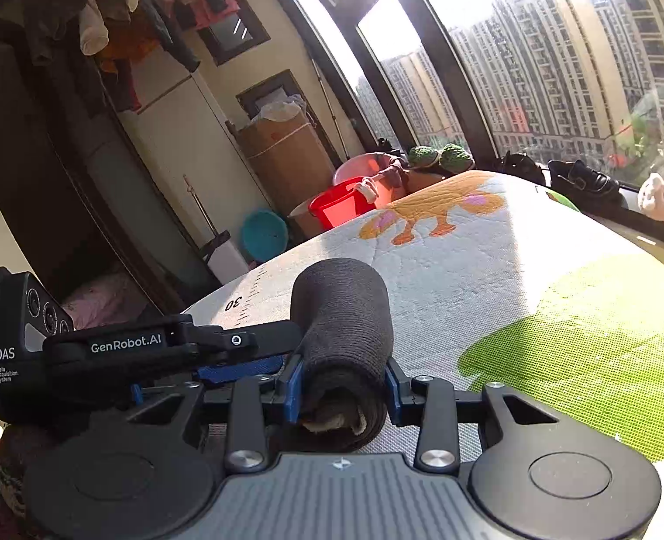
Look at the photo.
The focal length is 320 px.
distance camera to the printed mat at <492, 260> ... 0.24 meters
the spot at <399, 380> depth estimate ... 0.10 meters
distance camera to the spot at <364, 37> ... 1.43 meters
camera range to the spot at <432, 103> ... 1.34 meters
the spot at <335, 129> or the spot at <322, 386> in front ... the spot at <322, 386>
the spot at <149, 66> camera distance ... 1.75 meters
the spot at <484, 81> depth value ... 0.95 meters
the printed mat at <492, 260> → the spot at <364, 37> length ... 1.73 meters
